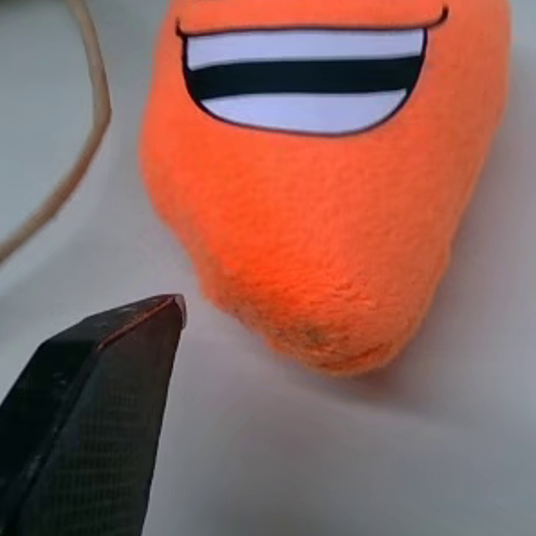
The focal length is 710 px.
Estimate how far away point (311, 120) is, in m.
0.11
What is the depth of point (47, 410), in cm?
6.6
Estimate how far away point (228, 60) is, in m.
0.12
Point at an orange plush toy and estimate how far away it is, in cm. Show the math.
Pixel: (329, 89)
Endpoints: (158, 62), (477, 177)
Apparent size = √((477 − 158)² + (177 − 62)²) = 339 px
True size ≈ 6.1 cm
Distance = focal length × true size / apparent size = 710 × 6.1 / 339 = 12.8 cm
